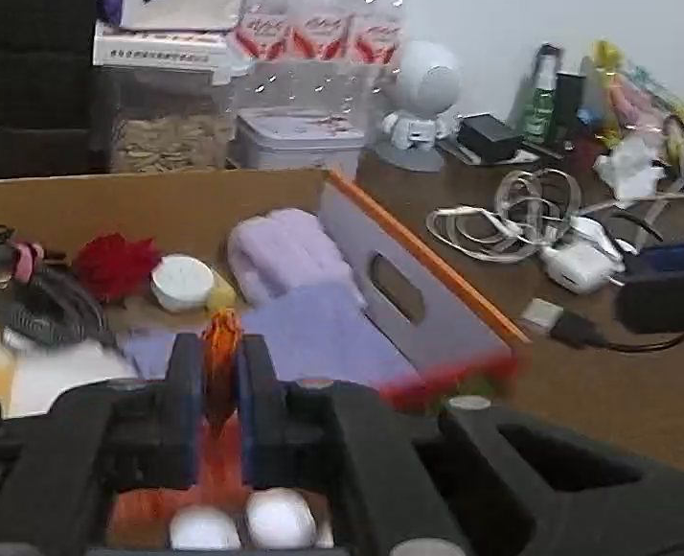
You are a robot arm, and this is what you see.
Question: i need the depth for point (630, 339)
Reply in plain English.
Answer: It's 53.2 centimetres away.

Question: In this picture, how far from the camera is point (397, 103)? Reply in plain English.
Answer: Its depth is about 73.6 centimetres.

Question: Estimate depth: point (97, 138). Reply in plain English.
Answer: It's 55.1 centimetres away.

